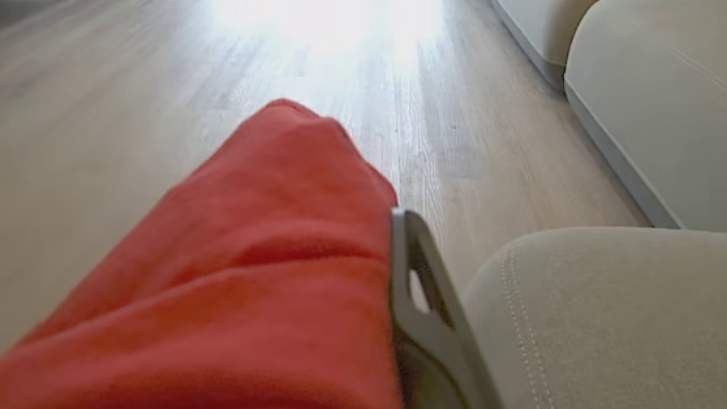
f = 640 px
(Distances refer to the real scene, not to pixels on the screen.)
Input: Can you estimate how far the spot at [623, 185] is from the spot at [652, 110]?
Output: They're about 0.267 meters apart.
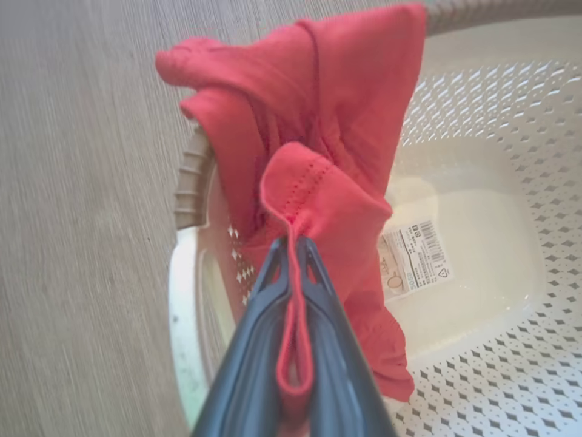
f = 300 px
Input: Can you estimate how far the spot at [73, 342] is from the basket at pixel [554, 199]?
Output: They're about 0.435 meters apart.
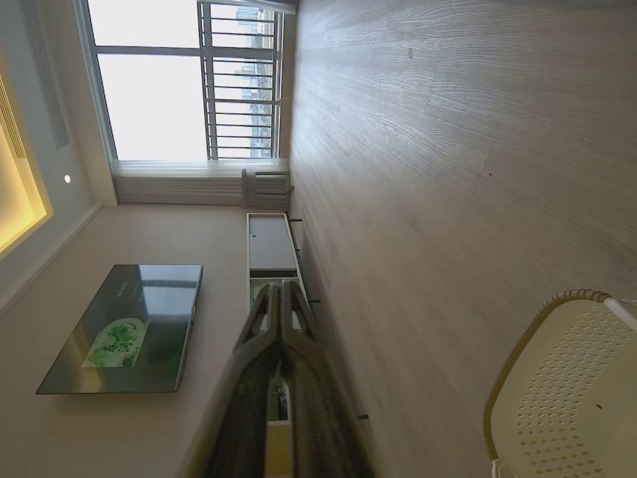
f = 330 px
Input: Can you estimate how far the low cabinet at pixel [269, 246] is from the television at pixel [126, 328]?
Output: They're about 1.080 meters apart.
